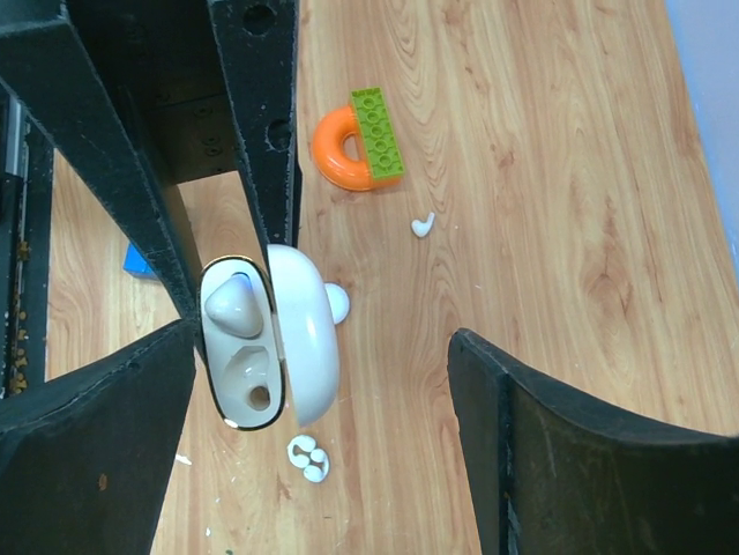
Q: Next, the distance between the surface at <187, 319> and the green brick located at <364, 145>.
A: 37.0 centimetres.
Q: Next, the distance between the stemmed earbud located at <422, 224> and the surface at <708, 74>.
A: 38.6 centimetres.
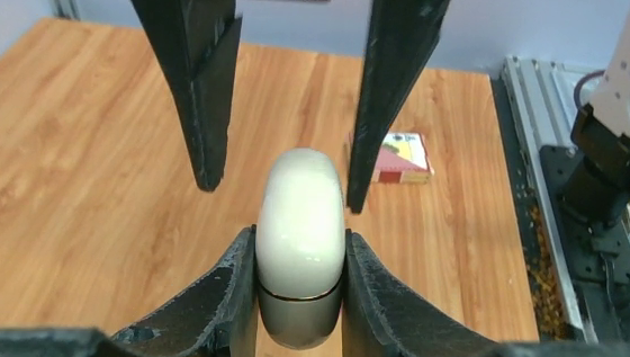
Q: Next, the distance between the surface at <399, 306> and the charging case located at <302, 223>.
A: 3.4 centimetres.
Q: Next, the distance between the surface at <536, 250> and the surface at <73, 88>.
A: 61.1 centimetres.
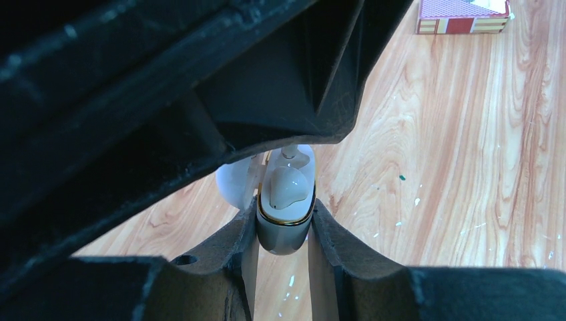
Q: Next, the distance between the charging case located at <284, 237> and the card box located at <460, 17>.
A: 35.1 centimetres.
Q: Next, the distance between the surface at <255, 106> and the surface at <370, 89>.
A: 28.9 centimetres.
